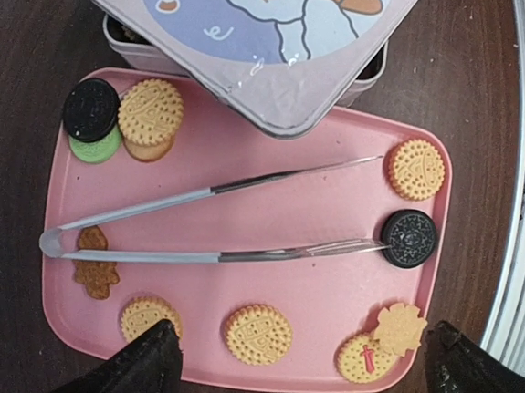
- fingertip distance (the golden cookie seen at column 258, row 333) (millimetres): 123
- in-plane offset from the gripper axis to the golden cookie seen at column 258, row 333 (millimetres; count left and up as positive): [31, -93]
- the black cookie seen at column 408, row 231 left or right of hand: right
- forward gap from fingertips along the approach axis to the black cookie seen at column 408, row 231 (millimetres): 121
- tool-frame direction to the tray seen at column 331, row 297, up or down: down
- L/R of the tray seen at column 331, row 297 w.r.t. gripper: right
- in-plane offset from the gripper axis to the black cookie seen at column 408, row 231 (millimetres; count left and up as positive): [-78, -35]
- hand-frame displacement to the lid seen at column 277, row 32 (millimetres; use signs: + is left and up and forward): [15, 98, 109]
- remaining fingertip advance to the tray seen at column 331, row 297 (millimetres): 101
